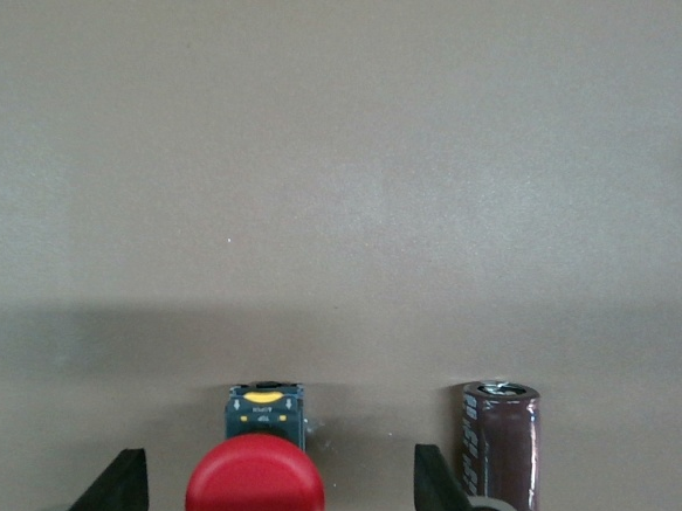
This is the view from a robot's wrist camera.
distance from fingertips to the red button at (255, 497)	4.3 cm
